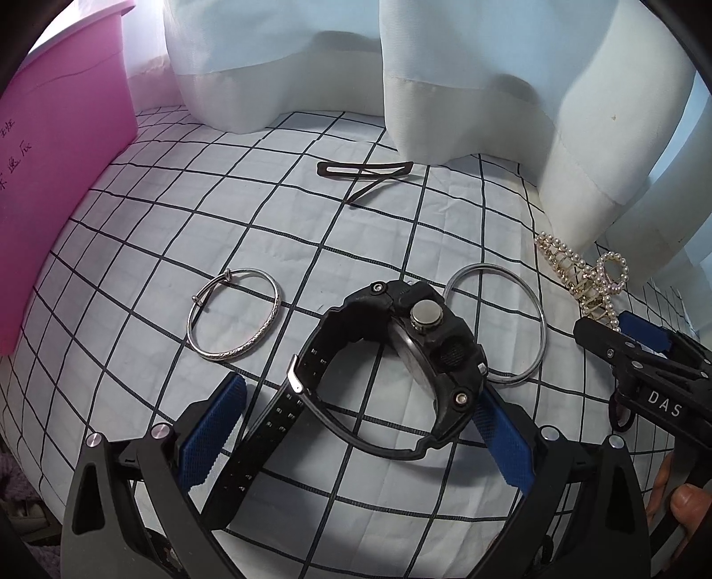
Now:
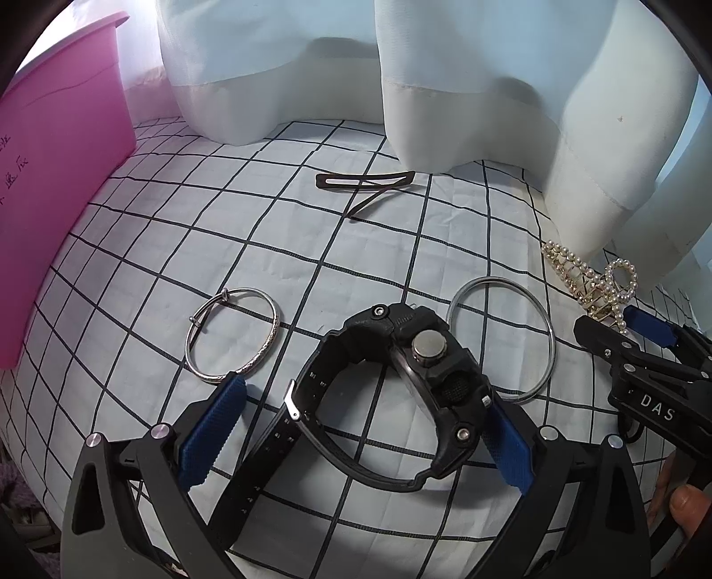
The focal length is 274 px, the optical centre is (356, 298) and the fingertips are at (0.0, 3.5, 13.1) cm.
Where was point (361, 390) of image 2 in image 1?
[358, 368]
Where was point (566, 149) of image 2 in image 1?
[560, 145]
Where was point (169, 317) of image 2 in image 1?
[172, 296]
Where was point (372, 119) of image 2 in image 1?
[372, 111]
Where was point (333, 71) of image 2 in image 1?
[337, 64]
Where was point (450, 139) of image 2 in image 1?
[447, 132]
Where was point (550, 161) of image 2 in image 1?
[545, 156]
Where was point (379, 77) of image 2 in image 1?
[381, 71]
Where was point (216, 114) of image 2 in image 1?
[221, 102]
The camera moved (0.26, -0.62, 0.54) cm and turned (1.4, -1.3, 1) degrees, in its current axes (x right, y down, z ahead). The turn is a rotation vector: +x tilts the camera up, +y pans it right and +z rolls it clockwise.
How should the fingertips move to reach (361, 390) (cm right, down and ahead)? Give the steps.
In image 1: (358, 368)
Lens distortion: too large to triangulate
Depth ≈ 11.7 cm
Right of the camera ≈ 0.2 cm
Down from the camera ≈ 4.1 cm
Offset = (right, down, depth) - fingertips = (0.2, 4.1, 11.7) - (0.0, 3.5, 13.1) = (0.2, 0.6, -1.4) cm
Is that point where the fingertips would close? yes
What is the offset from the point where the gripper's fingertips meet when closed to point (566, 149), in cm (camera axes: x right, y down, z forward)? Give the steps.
In image 1: (560, 145)
Lens distortion: too large to triangulate
Depth ≈ 13.9 cm
Right of the camera ≈ 16.0 cm
Down from the camera ≈ -11.4 cm
Offset = (right, down, depth) - fingertips = (16.0, -11.4, 13.9) - (0.0, 3.5, 13.1) = (16.0, -14.9, 0.8) cm
Is that point where the fingertips would close? no
